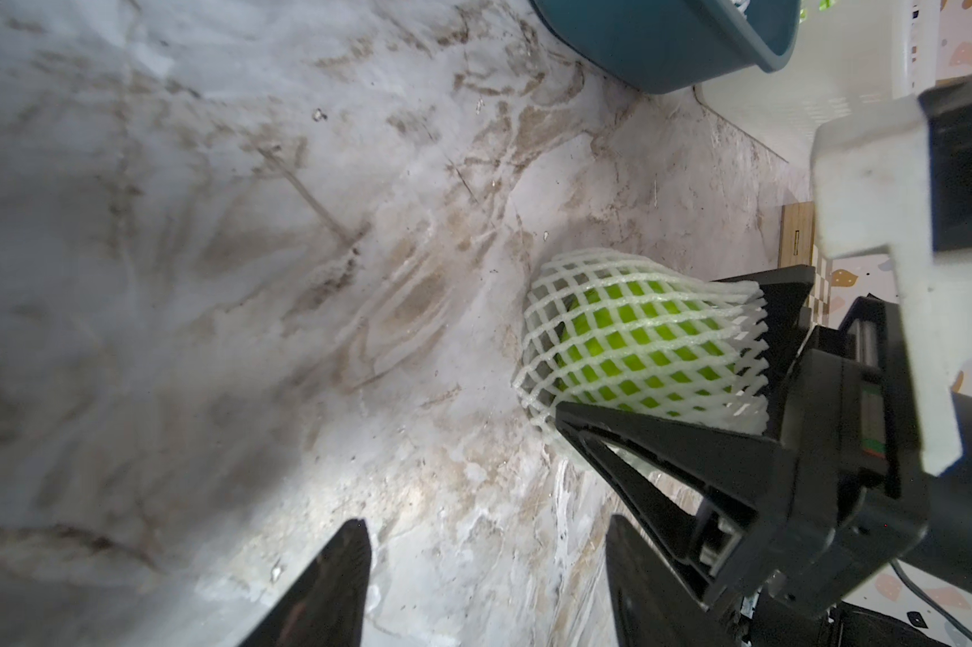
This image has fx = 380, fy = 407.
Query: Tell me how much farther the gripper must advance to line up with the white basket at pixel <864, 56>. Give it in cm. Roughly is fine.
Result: 16 cm.
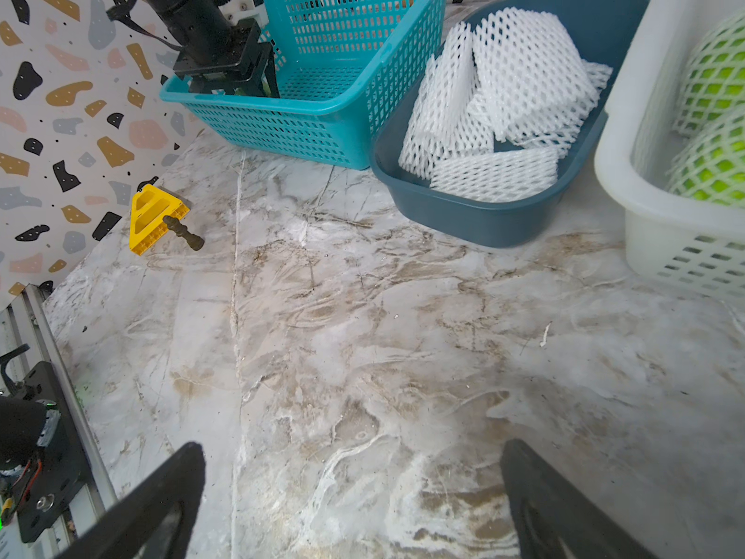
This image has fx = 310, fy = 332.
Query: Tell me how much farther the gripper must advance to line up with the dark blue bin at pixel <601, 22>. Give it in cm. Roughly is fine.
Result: 29 cm.
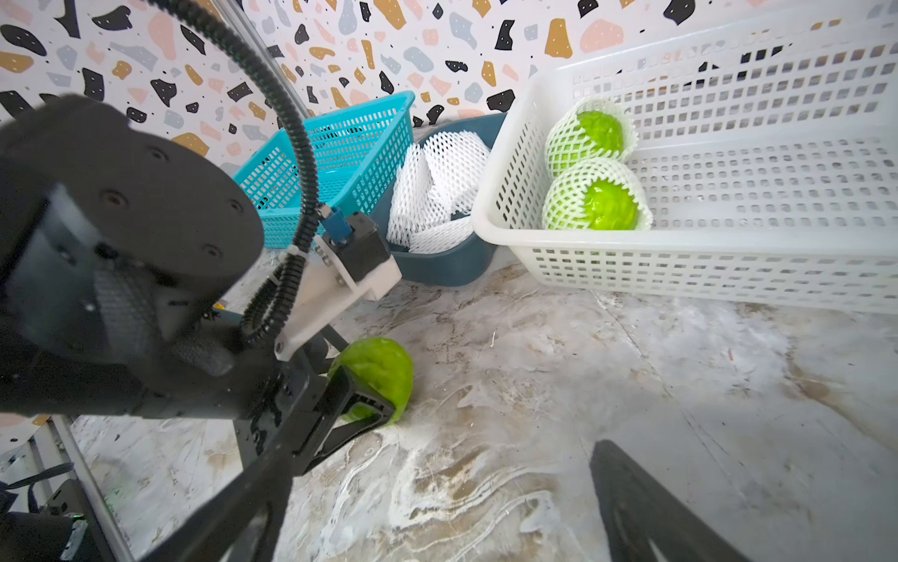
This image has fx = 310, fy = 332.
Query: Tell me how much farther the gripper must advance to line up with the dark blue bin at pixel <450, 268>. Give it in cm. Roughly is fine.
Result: 23 cm.
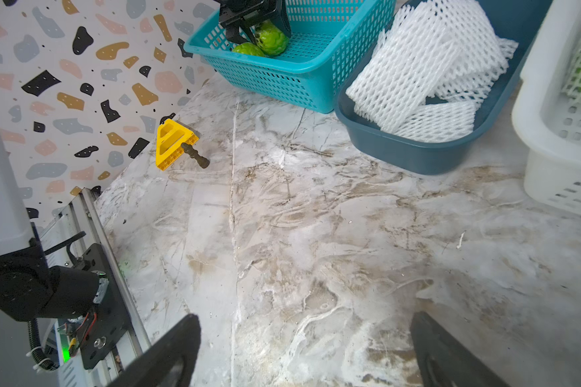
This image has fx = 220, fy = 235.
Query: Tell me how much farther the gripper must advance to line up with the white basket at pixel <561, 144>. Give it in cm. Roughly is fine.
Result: 7 cm.
